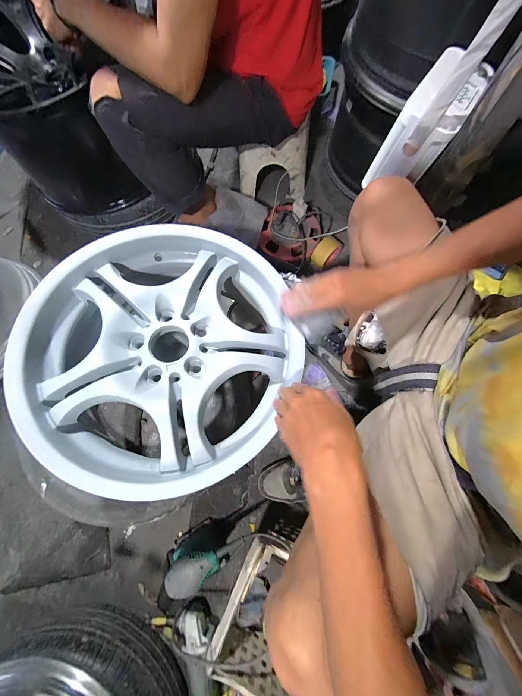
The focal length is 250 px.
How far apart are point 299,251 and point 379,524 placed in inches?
28.03

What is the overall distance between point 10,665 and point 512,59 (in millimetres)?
1353

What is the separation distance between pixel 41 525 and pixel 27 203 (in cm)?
106.9

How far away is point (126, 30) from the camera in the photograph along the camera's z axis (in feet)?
1.399

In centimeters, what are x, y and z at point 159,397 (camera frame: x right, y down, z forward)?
(-16.6, 8.0, 40.9)

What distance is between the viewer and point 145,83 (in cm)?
47.1

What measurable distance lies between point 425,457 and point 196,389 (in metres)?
0.354

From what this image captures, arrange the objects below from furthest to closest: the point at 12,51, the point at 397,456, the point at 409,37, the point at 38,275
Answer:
the point at 38,275 → the point at 12,51 → the point at 409,37 → the point at 397,456

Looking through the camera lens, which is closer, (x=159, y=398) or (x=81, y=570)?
(x=159, y=398)

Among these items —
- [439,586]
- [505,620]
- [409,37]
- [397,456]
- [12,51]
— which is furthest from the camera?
[12,51]

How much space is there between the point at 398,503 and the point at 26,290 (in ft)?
3.653

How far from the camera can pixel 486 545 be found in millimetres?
335

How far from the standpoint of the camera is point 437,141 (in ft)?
1.420

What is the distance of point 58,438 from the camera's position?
37.6 centimetres

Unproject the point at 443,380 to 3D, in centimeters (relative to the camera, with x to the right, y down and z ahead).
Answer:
(26.5, 4.7, 36.6)

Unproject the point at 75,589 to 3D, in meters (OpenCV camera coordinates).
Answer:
(-0.471, 0.613, 0.638)

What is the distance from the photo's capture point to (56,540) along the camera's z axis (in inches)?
26.23

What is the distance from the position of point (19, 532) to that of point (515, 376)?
1.090 metres

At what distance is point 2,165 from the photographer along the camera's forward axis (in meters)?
1.023

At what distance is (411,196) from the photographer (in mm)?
421

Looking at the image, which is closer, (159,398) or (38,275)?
(159,398)

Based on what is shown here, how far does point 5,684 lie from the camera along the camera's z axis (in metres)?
0.470

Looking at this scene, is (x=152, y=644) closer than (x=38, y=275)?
Yes
